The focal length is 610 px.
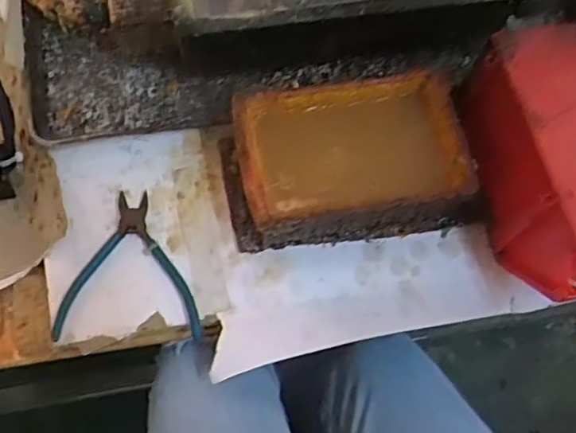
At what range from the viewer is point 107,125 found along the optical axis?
609 millimetres

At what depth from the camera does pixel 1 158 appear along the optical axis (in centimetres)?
57.5

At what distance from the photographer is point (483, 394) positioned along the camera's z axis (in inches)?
67.15

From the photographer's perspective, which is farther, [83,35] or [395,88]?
[83,35]

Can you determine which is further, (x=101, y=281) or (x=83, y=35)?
(x=83, y=35)

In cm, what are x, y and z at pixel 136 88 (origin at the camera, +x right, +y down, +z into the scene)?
(-15.6, -13.1, 62.8)

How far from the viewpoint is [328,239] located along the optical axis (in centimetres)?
58.1

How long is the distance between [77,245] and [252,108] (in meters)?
0.202

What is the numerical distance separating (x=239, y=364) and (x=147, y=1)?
0.344m

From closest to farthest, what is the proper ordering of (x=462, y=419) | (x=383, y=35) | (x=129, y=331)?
1. (x=129, y=331)
2. (x=462, y=419)
3. (x=383, y=35)

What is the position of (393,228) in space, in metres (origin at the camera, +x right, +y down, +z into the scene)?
(0.101, 0.012, 0.588)

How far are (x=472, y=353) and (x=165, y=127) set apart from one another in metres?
1.214

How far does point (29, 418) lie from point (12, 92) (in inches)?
30.95

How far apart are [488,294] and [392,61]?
0.268 m

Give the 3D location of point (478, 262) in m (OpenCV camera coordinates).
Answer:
(0.186, 0.045, 0.598)

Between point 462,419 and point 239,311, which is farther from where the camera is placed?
point 462,419

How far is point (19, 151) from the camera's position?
1.968 feet

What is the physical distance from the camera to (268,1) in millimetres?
583

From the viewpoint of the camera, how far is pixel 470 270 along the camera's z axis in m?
0.591

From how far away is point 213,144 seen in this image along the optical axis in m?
0.613

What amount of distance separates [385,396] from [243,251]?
0.691ft

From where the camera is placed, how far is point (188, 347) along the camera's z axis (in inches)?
22.17

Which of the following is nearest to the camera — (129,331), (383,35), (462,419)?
(129,331)
